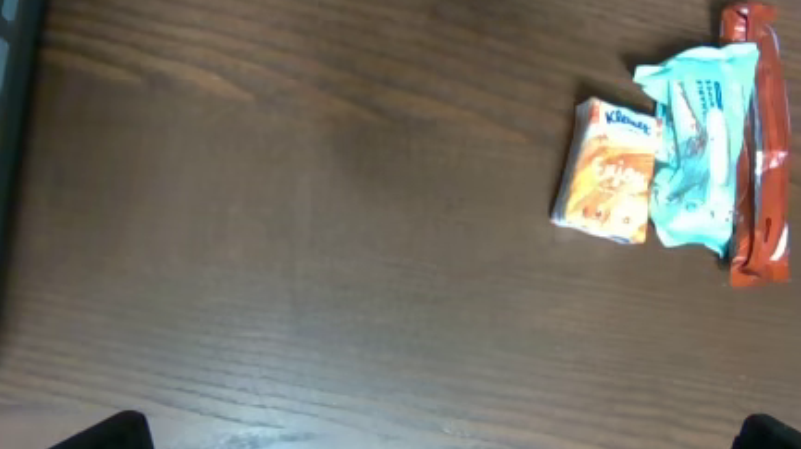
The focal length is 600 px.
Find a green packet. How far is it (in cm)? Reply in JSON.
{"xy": [698, 85], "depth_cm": 33.6}
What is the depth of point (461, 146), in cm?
35.6
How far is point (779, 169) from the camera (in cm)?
34.9
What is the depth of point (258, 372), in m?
0.33
